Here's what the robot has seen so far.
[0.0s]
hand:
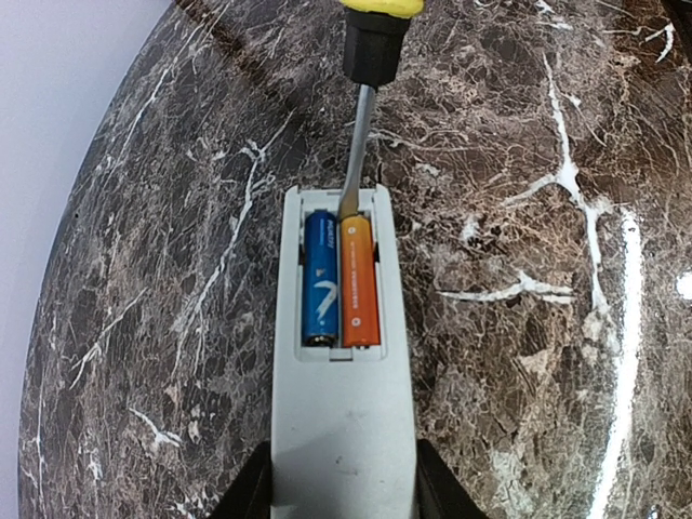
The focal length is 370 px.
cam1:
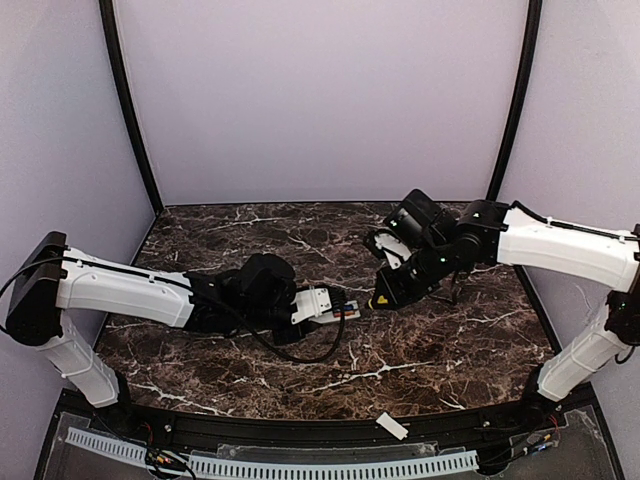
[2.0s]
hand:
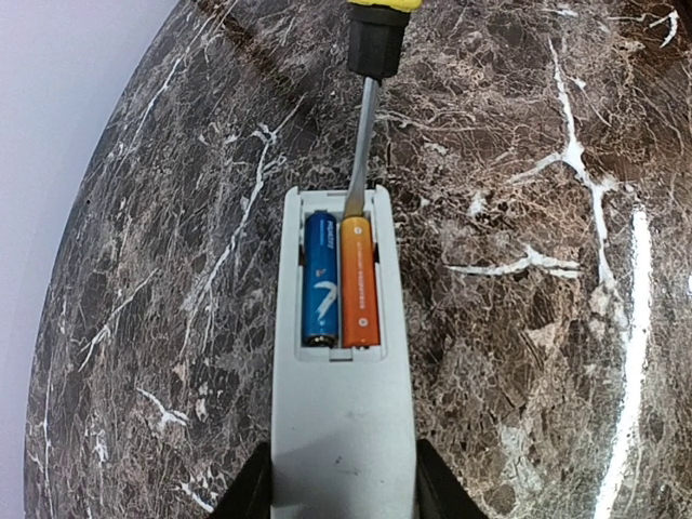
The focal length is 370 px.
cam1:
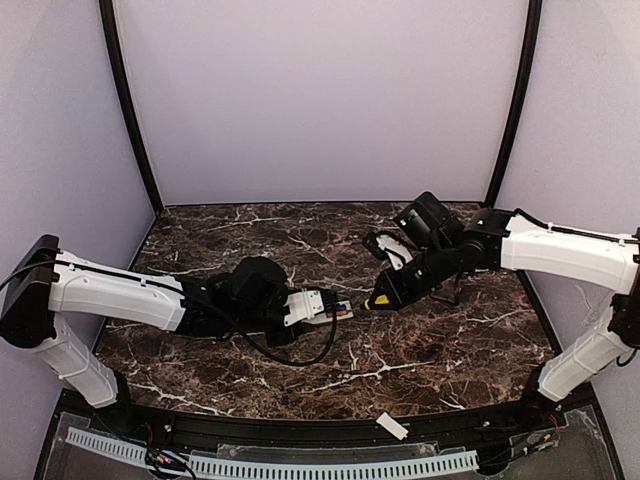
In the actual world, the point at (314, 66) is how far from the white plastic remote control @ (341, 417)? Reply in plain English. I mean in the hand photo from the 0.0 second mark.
A straight line from the point at (314, 66) to the white plastic remote control @ (341, 417) would be 29 cm long.

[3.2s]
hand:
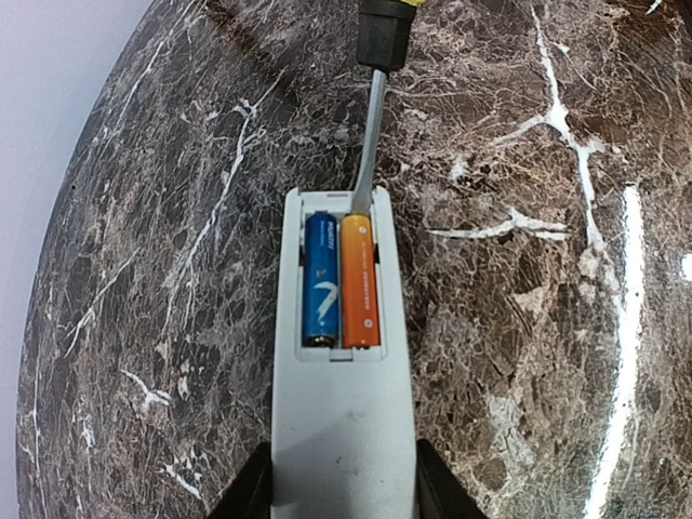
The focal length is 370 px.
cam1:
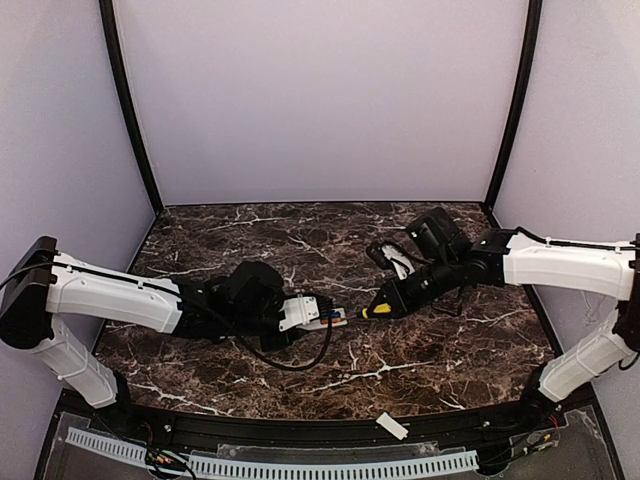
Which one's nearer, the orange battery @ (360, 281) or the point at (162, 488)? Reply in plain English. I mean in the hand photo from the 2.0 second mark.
Of the point at (162, 488) and the orange battery @ (360, 281), the one nearer the lens is the orange battery @ (360, 281).

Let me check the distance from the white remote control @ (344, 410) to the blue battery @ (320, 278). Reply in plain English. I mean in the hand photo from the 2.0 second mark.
The straight-line distance between the white remote control @ (344, 410) and the blue battery @ (320, 278) is 4 cm.

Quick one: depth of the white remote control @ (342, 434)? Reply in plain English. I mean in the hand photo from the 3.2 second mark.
Measured from the camera, the white remote control @ (342, 434) is 8 cm away.

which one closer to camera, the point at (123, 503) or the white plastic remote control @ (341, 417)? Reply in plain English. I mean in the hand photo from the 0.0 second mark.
Of the point at (123, 503) and the white plastic remote control @ (341, 417), the one in front from the camera's view is the white plastic remote control @ (341, 417).

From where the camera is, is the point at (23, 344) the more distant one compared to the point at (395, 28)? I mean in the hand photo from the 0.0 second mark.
Yes.

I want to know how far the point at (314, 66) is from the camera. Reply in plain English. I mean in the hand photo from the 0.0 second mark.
Along the camera's viewing axis, the point at (314, 66) is 29 cm out.

